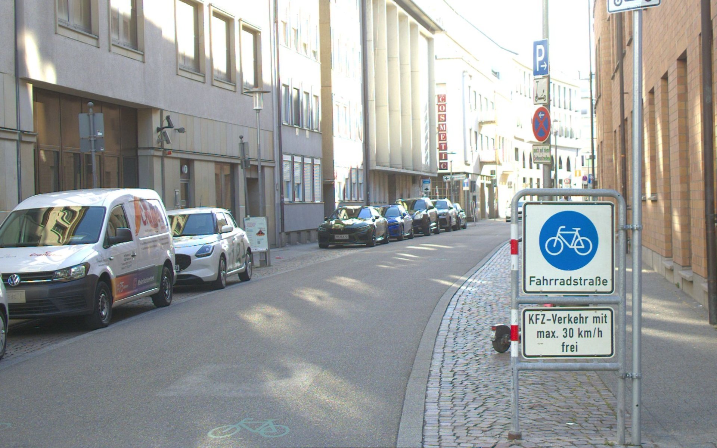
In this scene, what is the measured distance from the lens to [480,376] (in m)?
11.4

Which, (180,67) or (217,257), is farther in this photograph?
(180,67)

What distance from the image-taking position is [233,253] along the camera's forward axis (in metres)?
23.1

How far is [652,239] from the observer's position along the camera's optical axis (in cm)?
2866

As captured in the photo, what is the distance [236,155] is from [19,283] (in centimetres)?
2167

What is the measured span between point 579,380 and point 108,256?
24.1ft

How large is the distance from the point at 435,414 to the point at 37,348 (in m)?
6.76

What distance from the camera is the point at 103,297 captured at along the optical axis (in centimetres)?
1584

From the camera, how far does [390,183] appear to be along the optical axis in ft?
209

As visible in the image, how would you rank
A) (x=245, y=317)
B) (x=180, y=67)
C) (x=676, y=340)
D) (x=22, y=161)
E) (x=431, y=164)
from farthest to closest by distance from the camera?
(x=431, y=164) → (x=180, y=67) → (x=22, y=161) → (x=245, y=317) → (x=676, y=340)

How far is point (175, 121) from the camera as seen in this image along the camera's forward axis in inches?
1263

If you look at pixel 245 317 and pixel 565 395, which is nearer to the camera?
pixel 565 395

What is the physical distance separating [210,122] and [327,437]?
27.0 meters

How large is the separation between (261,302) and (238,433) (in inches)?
422

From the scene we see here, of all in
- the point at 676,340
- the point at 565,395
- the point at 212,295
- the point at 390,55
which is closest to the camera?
the point at 565,395

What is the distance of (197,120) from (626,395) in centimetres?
2445

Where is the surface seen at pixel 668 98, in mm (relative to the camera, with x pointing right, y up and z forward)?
(5738, 2210, 23511)

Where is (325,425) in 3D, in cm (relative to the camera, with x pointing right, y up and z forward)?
(-21, -142, 888)

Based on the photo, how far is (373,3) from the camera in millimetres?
59170

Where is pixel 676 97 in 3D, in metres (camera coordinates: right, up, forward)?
(5.60, 2.12, 22.42)

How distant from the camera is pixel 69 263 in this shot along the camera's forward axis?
1587 centimetres

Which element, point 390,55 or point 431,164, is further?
point 431,164

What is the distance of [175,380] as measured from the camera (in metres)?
11.2
